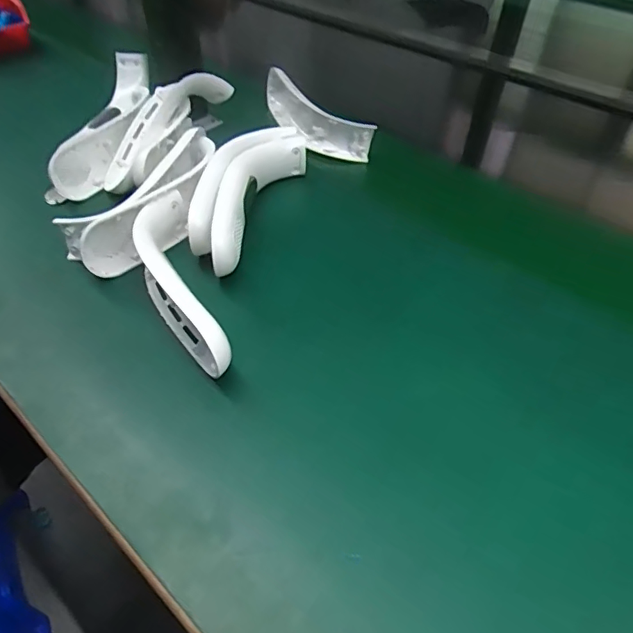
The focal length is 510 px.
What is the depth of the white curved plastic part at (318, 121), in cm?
64.2
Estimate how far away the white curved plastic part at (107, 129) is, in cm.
59.9
